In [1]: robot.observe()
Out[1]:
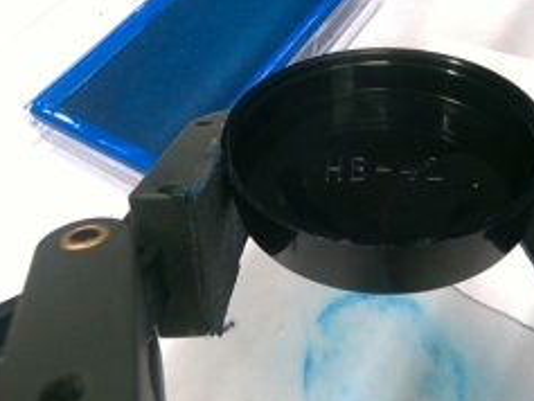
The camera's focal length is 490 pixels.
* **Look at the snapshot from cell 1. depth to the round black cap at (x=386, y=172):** 9.4 cm
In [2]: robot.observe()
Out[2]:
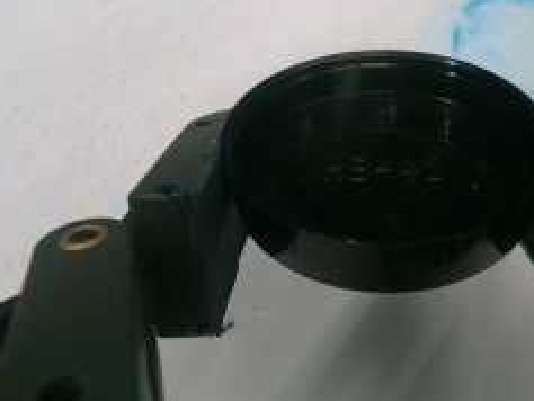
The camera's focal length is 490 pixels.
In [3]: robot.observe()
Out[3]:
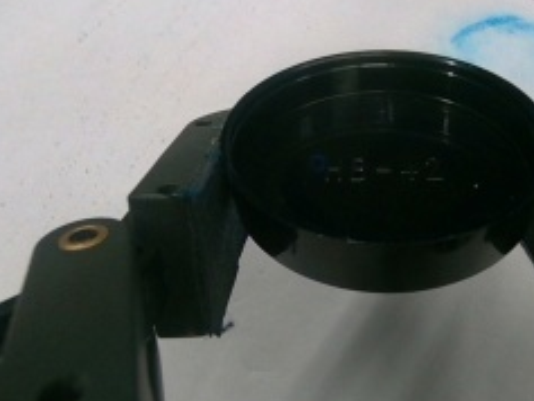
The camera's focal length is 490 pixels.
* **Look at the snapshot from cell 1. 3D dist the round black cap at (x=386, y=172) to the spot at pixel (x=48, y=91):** 16.6 cm
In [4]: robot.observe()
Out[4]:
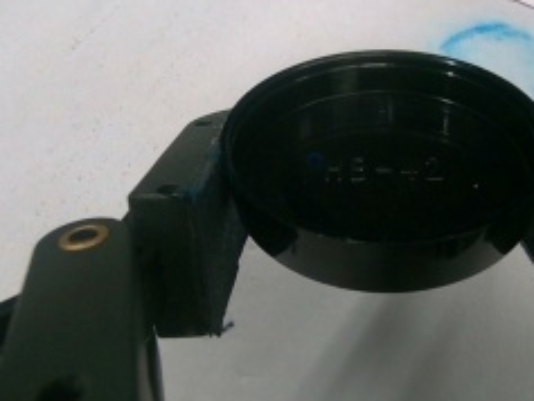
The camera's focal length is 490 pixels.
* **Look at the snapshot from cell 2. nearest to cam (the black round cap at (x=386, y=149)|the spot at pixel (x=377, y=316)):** the black round cap at (x=386, y=149)
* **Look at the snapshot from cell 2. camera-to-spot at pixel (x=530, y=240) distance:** 9.2 cm
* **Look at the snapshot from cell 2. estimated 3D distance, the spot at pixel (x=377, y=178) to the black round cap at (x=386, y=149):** 0.8 cm
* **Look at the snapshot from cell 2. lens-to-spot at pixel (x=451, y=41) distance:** 15.7 cm
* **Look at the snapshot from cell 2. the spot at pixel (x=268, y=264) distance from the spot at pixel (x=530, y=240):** 7.3 cm
